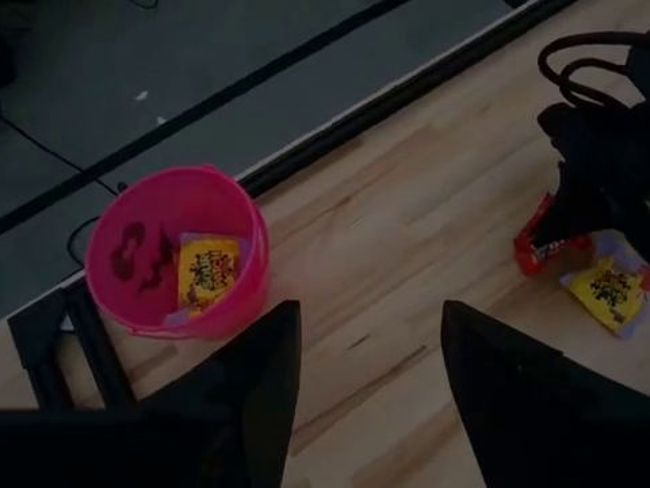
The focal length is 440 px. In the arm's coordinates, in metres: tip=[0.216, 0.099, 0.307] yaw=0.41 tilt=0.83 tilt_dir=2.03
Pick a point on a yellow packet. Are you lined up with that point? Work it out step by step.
Yellow packet: at (206, 269)
Going straight down, the gripper lands at: (366, 434)
Offset right in the picture ~ -0.151 m
Offset up in the picture ~ 0.145 m
Picture right, in the arm's axes = (cos(yaw), sin(yaw)) = (cos(0.41), sin(0.41)) = (0.917, 0.399)
Picture up, in the arm's axes = (-sin(yaw), cos(yaw)) = (-0.399, 0.917)
Move = offset right * picture right + offset up * picture up = -0.151 * (0.917, 0.399) + 0.145 * (-0.399, 0.917) = (-0.196, 0.073) m
Goal = tip + move = (0.216, 0.099) + (-0.196, 0.073) = (0.020, 0.172) m
Length of the move = sqrt((-0.196)**2 + 0.073**2) = 0.209 m
Lined up (within 0.02 m)? 0.209 >= 0.02, so no
